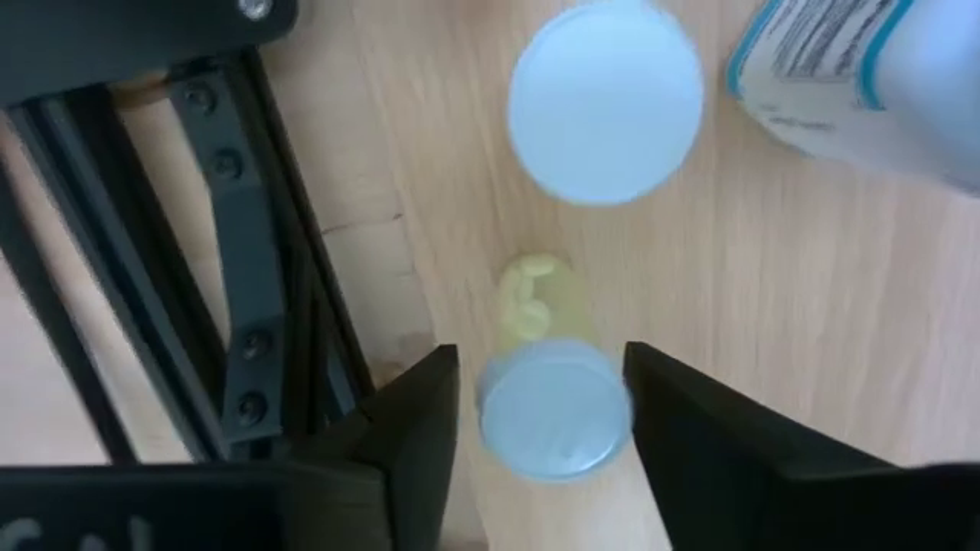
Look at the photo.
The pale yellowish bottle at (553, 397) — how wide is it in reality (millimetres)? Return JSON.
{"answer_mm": 22}

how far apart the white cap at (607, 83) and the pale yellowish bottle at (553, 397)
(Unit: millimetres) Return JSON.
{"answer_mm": 49}

